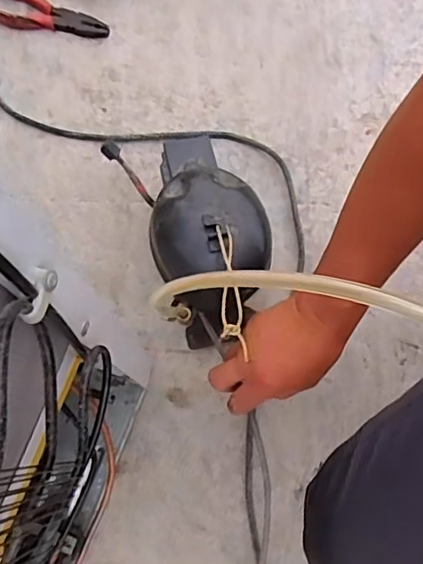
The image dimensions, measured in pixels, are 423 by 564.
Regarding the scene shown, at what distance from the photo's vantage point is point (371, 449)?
40.4 centimetres

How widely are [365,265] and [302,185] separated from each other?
1.061 feet

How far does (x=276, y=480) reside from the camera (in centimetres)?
61.8

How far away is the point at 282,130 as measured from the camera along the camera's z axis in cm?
75.9

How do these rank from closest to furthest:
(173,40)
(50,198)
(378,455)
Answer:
(378,455)
(50,198)
(173,40)

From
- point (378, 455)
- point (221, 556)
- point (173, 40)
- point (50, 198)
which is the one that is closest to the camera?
point (378, 455)

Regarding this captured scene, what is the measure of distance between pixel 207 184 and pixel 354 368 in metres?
0.289

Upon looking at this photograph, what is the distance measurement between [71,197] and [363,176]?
43.8cm

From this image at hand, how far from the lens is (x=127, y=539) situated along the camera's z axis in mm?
606

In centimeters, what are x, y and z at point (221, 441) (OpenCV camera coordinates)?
(1.3, 19.3, 63.6)

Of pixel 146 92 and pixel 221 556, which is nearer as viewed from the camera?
pixel 221 556

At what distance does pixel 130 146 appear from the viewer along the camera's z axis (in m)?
0.754

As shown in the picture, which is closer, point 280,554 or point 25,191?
point 280,554

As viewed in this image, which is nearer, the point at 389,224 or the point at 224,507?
the point at 389,224

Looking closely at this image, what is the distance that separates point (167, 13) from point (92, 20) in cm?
10.8

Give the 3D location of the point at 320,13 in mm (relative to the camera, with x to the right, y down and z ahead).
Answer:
(163, -396, 822)

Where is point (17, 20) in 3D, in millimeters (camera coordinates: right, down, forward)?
(-271, -366, 814)

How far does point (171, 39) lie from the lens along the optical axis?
0.820 metres

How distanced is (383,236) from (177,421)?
1.163 ft

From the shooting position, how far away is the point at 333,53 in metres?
0.798

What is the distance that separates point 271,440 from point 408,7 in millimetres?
680

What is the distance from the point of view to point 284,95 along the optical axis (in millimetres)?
783

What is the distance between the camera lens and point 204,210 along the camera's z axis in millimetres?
544
